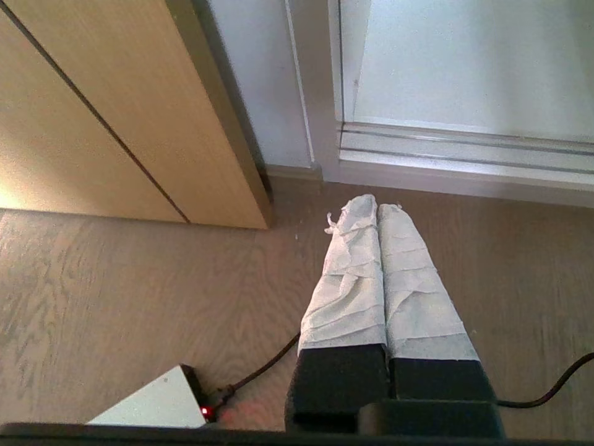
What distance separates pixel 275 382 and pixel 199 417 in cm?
12.4

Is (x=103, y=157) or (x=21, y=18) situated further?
(x=103, y=157)

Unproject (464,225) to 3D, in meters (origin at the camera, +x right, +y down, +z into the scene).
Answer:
(0.311, 0.005, 0.719)

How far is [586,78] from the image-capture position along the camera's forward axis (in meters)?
0.62

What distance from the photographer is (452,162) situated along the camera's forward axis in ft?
2.31

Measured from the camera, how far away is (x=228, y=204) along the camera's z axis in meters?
0.70

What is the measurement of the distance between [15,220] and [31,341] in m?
0.27

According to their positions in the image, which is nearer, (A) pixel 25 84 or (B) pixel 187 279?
(A) pixel 25 84

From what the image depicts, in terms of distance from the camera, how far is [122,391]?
0.67 meters

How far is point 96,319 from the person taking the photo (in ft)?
2.40

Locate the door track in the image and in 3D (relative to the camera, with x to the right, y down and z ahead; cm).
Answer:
[470,148], at (30.6, -13.1, 68.3)

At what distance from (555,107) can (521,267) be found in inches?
11.03

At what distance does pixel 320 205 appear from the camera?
78.6 centimetres

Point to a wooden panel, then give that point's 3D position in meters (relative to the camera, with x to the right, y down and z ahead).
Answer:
(61,111), at (-0.289, -0.137, 0.526)

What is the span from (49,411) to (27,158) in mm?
394

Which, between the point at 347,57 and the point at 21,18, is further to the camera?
the point at 347,57

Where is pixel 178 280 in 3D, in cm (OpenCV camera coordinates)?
(-21.1, 10.5, 74.9)

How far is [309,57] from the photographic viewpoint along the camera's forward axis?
544 mm

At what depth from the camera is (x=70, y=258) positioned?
797 millimetres

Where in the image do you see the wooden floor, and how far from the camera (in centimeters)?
(93, 297), 75.1 centimeters
